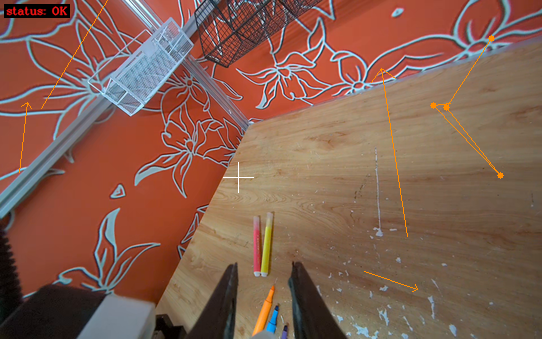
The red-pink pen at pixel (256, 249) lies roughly 14.8 in from the fingertips.
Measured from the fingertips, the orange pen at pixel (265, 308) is 13.0 in away.
